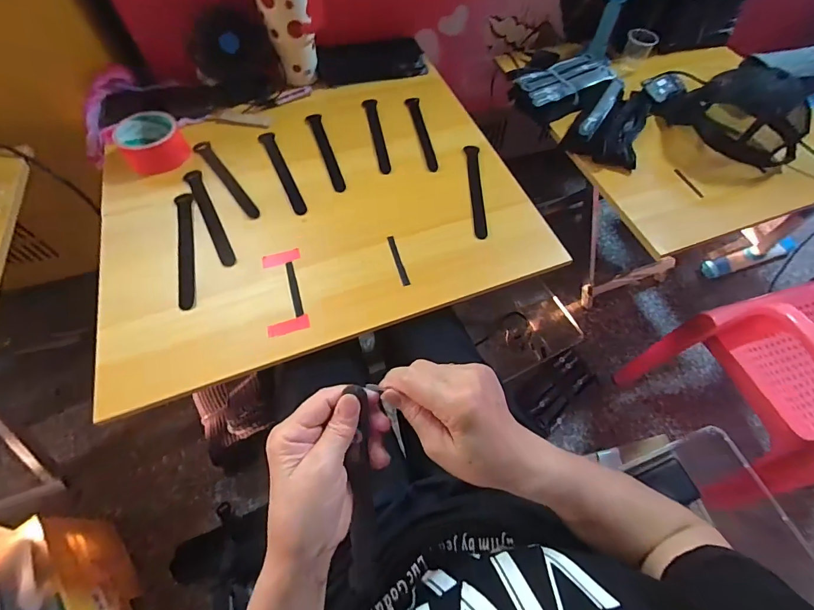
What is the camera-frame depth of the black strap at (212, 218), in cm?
56.6
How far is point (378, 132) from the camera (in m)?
0.673
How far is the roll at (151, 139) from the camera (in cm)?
60.0
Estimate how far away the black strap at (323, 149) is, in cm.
64.8
